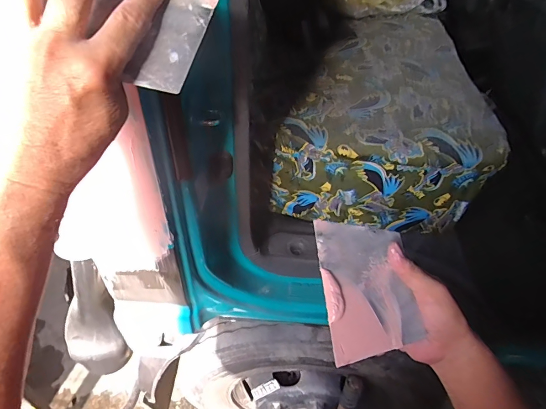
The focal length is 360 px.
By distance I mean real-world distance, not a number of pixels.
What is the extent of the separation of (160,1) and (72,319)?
3.158 ft

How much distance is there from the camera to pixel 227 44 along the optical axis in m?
0.41

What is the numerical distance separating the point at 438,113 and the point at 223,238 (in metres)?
0.48

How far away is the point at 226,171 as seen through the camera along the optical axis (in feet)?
1.73

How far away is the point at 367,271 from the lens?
38.9 centimetres

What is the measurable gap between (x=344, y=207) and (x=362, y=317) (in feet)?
1.27

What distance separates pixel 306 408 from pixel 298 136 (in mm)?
809

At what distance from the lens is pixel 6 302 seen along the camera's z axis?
22.5 centimetres

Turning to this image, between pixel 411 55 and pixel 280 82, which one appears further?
pixel 411 55

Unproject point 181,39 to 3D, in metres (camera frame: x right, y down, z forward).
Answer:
(-0.069, -0.125, 0.272)

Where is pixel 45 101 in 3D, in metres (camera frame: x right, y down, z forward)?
(-0.142, -0.064, 0.226)

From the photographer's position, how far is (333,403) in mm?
1018

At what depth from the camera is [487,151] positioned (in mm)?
648

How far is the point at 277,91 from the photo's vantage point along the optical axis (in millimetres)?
743

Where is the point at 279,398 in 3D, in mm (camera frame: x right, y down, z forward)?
(18, 543, 1032)

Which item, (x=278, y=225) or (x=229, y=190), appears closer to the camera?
(x=229, y=190)

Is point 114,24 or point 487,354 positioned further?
point 487,354

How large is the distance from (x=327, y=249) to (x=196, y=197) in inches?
7.71

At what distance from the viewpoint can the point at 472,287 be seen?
0.80 meters

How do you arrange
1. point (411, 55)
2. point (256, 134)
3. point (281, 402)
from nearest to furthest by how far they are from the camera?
1. point (256, 134)
2. point (411, 55)
3. point (281, 402)

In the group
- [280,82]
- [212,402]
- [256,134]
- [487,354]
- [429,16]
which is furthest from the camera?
[212,402]

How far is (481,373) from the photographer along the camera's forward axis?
1.237 feet

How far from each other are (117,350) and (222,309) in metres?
0.55
